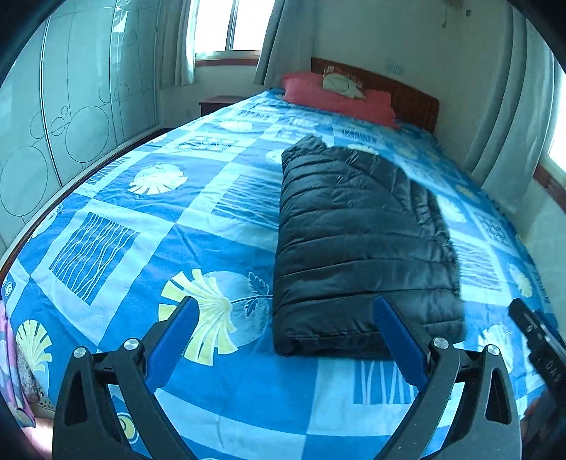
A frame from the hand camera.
Tell me the distance from the viewpoint to pixel (305, 349).
about 19.5cm

Would you say pixel (220, 359) lies more than 10cm from where the camera is? True or false?
true

Need depth of the red pillow at (336, 97) from the camera.
about 118.3cm

Report the depth value at the blue patterned bedspread at (149, 226).
about 28.9cm

the depth at pixel (331, 61)?
about 128.2cm

